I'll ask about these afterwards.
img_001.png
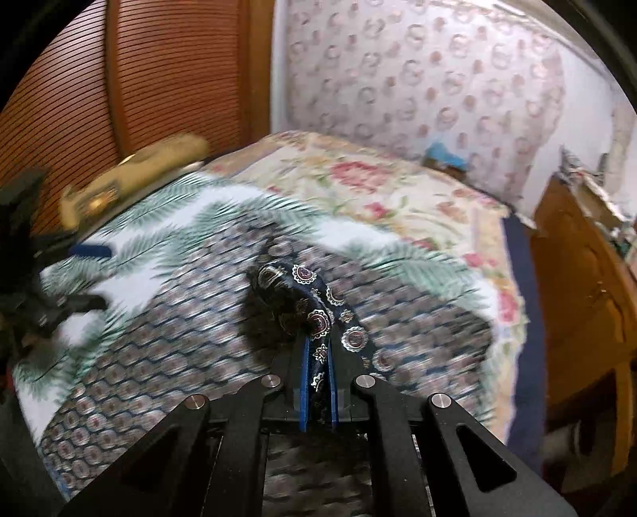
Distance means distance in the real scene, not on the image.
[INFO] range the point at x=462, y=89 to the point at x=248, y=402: 194.5 centimetres
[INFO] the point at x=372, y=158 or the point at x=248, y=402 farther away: the point at x=372, y=158
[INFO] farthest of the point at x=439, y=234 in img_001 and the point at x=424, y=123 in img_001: the point at x=424, y=123 in img_001
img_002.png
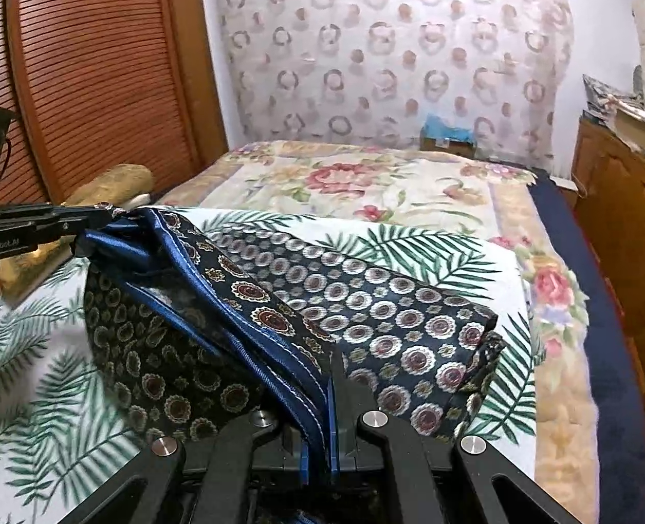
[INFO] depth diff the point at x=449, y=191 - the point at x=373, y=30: -49.6 centimetres
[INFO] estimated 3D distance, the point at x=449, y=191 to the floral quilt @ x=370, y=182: 26.3 centimetres
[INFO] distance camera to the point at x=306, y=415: 8.6 centimetres
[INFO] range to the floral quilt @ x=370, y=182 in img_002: 103.0 centimetres
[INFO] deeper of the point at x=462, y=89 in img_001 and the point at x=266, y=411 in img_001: the point at x=462, y=89 in img_001
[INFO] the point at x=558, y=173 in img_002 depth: 158.4 centimetres
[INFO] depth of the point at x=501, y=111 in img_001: 106.3 centimetres
